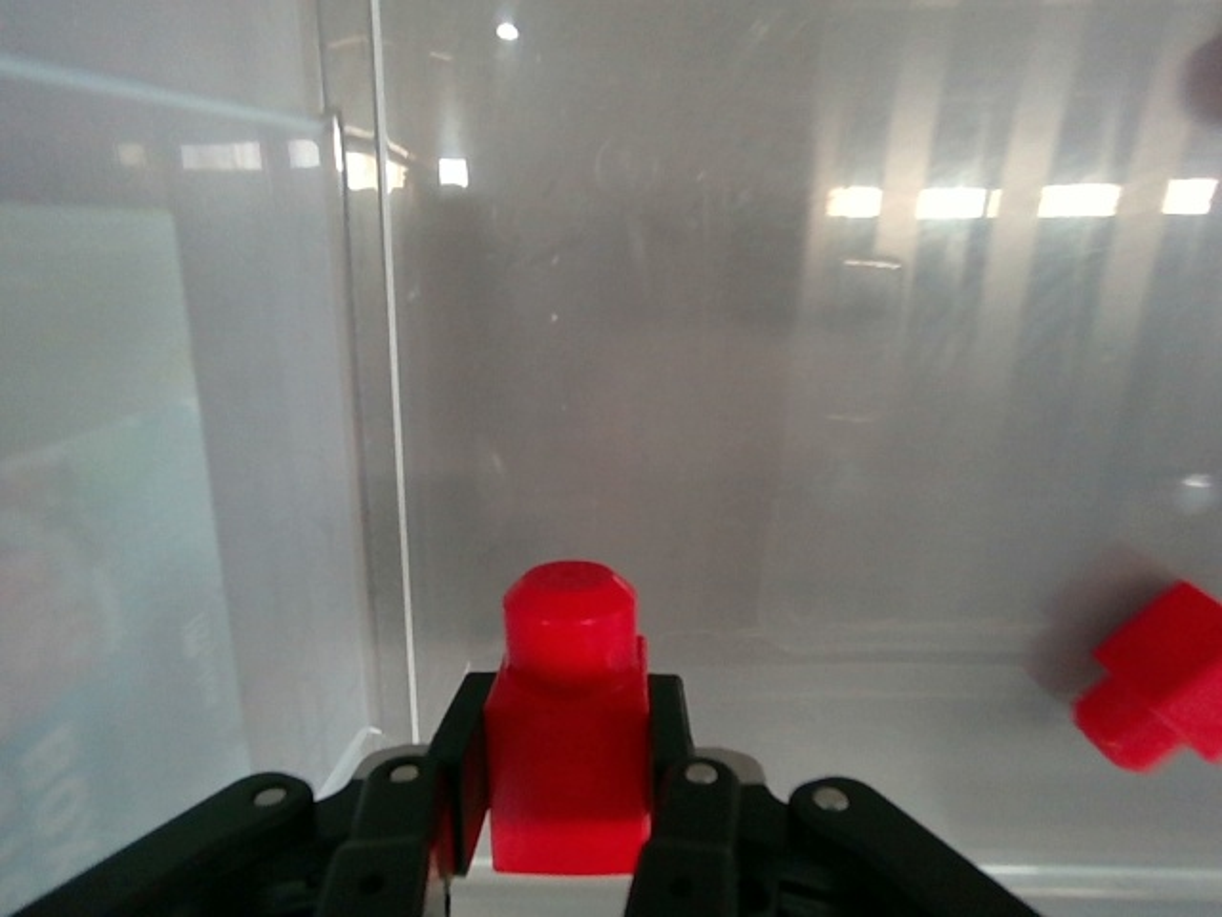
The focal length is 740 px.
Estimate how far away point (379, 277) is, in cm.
20.7
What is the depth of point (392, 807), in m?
0.107
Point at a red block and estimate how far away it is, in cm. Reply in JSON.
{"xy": [568, 734], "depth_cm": 13.7}
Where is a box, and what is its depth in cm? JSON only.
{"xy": [802, 383], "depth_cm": 21.8}
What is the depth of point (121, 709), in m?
0.177
